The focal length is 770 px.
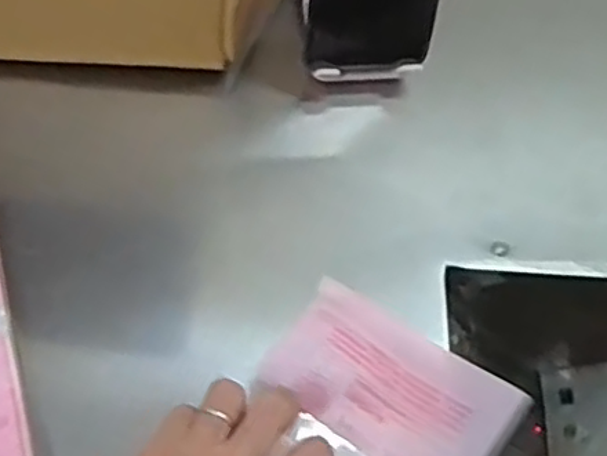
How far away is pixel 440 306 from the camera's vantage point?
45.5 centimetres

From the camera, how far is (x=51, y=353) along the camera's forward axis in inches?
29.94

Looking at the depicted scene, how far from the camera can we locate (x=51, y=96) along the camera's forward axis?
0.667 meters

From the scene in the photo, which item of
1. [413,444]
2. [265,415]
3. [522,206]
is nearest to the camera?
[265,415]

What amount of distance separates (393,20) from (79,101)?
1.052 ft

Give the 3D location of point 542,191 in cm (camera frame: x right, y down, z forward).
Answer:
(13.8, -1.9, 49.9)

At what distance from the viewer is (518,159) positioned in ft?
1.668

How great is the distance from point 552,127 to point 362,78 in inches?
4.78

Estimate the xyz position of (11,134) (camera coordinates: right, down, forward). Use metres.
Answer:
(-0.260, -0.083, 0.659)

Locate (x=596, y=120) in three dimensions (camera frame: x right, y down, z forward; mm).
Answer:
(176, -63, 527)

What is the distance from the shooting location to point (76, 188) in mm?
725

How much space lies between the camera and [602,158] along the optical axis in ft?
1.687

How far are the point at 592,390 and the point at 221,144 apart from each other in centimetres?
32.5

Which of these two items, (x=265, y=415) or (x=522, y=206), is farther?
(x=522, y=206)

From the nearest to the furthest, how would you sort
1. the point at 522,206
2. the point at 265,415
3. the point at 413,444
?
1. the point at 265,415
2. the point at 413,444
3. the point at 522,206

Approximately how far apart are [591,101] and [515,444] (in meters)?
0.226

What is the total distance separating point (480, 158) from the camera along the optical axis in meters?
0.507

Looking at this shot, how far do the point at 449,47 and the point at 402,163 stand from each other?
9.3 cm

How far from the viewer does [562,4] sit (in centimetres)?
57.5

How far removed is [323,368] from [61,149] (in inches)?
15.63

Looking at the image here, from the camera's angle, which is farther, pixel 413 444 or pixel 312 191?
pixel 312 191

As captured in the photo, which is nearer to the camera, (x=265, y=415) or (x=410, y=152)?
(x=265, y=415)

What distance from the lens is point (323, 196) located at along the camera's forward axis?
1.646 feet
